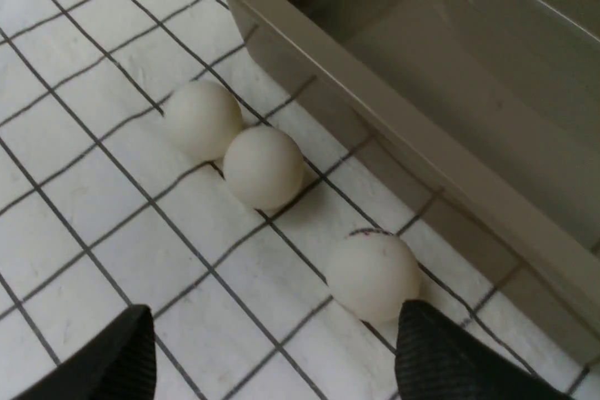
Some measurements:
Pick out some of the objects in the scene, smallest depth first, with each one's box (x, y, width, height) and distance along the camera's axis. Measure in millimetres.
white ball: [324, 229, 97, 93]; 208 mm
white ball: [223, 127, 81, 83]; 236 mm
white ball: [164, 81, 79, 80]; 247 mm

